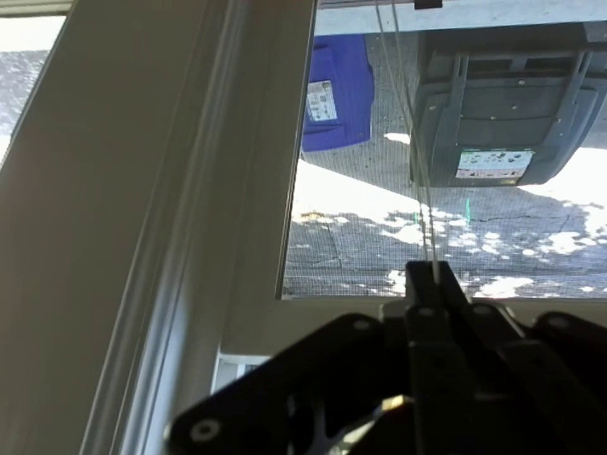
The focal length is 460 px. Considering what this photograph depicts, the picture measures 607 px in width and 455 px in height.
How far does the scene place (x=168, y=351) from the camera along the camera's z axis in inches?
13.02

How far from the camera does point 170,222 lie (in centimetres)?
35.6

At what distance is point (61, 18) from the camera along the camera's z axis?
59.0cm

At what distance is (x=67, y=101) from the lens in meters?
0.429

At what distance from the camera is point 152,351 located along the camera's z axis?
0.322 meters

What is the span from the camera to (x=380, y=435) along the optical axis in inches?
3.36

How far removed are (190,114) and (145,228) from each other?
0.340ft

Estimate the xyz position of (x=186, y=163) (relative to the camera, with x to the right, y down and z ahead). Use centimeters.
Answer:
(-9.1, -5.0, 37.6)

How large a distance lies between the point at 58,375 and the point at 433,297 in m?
0.283

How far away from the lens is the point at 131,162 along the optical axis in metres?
0.383

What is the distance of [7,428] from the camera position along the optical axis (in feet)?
1.033

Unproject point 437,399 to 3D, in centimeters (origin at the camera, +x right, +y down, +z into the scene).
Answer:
(2.5, 3.2, 8.4)

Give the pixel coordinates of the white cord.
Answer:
(425,174)

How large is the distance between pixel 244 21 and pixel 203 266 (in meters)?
0.251

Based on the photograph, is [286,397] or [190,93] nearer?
[286,397]

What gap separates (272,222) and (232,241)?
0.034 m

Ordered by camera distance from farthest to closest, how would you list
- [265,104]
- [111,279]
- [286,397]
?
[265,104] > [111,279] > [286,397]
